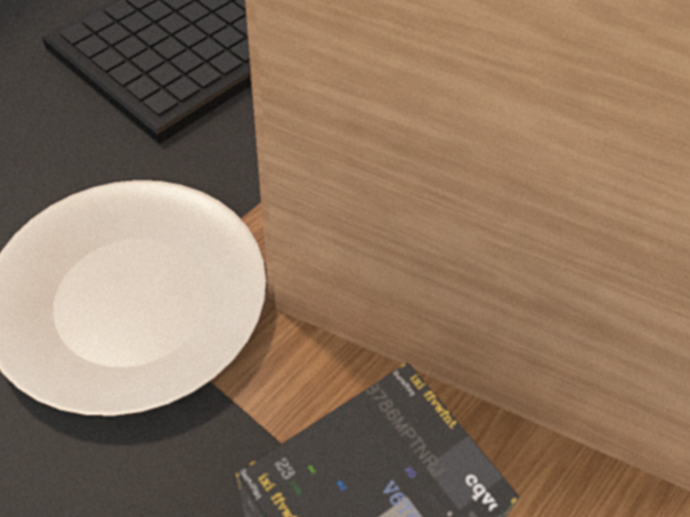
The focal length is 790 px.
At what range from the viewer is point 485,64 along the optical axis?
25.8 cm

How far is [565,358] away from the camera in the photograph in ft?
1.200

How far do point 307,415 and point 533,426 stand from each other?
0.121 meters

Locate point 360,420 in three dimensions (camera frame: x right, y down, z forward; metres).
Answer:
(0.006, 0.059, 0.289)

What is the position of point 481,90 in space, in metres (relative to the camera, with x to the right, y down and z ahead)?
(0.047, -0.057, 0.267)

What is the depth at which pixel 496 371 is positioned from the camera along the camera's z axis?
401mm

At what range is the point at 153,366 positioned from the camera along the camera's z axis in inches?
16.83

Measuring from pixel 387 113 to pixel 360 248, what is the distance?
3.58 inches

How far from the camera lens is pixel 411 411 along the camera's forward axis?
0.291 metres

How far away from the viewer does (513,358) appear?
0.385 m

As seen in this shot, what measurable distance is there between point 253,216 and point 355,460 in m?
0.245

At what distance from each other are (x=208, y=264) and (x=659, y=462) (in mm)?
269

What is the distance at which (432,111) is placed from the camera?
0.285 m

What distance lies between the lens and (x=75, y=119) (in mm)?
540

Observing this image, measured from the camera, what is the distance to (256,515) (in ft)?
0.936

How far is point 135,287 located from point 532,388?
0.229m

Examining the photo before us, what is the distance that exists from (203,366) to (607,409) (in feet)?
0.675

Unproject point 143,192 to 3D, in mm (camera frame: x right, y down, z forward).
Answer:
(-123, -40, 483)
